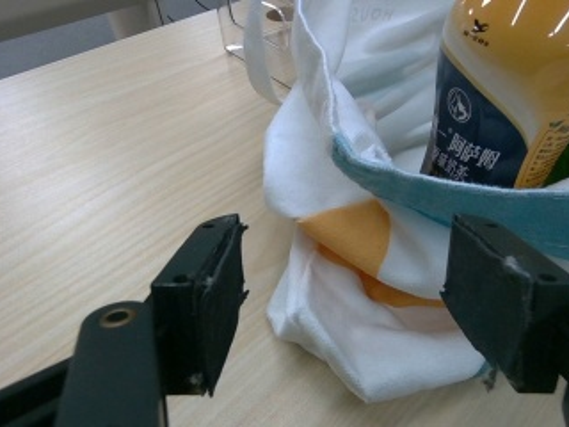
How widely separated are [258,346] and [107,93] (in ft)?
0.942

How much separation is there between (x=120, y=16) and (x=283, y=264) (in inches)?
70.07

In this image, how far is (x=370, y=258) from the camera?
6.05 inches

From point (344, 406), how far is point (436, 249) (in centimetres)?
7.8

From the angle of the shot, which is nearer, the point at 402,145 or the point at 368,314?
the point at 368,314

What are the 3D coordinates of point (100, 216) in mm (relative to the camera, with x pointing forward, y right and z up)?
(252, -115, -2)

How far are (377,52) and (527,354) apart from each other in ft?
0.891

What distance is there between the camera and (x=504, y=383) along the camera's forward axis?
0.529ft

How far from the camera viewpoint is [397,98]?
29.1cm

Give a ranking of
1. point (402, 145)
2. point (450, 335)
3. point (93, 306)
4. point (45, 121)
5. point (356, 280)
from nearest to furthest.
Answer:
point (450, 335) < point (356, 280) < point (93, 306) < point (402, 145) < point (45, 121)

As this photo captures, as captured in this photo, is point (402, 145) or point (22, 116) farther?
point (22, 116)

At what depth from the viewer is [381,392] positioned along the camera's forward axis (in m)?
0.142

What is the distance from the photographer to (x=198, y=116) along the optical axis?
32.6cm

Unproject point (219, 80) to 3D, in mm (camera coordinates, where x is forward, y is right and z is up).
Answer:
(366, -60, 124)

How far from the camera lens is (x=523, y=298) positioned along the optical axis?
0.214 ft

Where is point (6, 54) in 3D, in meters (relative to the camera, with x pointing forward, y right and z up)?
(1.657, -1.130, 0.650)

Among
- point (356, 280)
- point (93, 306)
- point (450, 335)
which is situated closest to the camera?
point (450, 335)

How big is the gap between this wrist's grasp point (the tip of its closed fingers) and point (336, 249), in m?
0.049

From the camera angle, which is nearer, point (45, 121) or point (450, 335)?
point (450, 335)

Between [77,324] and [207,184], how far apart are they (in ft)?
0.369

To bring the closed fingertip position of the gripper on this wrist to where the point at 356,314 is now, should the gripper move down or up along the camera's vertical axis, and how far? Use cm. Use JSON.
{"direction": "down", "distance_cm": 3.8}

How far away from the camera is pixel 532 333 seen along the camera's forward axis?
0.066m

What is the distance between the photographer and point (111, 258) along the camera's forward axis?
22.8 centimetres

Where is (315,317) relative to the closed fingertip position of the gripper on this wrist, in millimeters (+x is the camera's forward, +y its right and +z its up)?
(44, -6, -35)

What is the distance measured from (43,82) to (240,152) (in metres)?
0.232

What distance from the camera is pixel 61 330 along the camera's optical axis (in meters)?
0.199

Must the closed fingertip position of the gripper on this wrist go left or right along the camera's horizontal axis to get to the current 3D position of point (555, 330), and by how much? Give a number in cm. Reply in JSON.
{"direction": "right", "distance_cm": 3.0}
